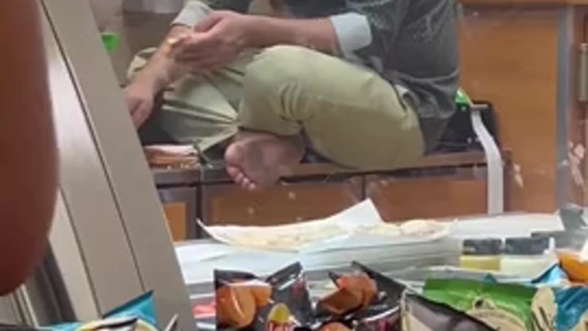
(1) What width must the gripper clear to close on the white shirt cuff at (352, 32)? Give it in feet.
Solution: Around 0.2 ft, I'd say.
